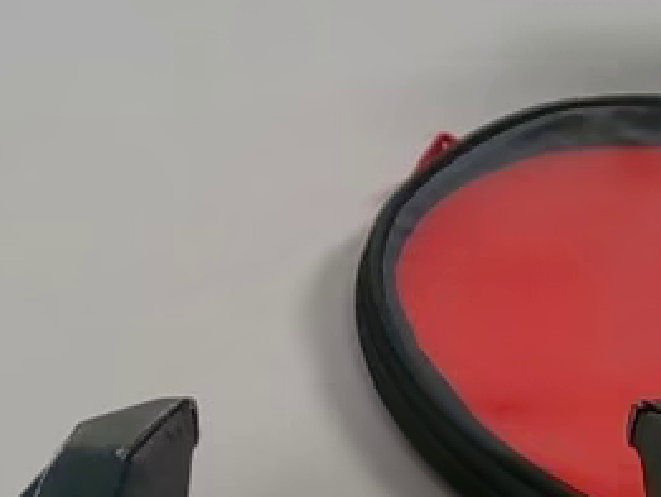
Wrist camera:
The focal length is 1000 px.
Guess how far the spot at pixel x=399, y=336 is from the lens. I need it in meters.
0.239m.
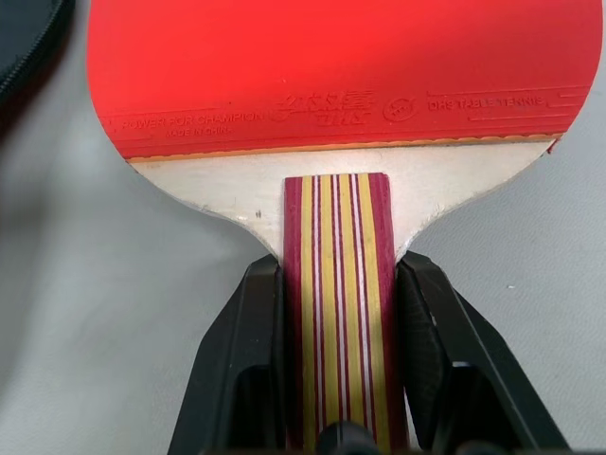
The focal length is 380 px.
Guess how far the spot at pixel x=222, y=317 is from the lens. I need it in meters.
0.067m.
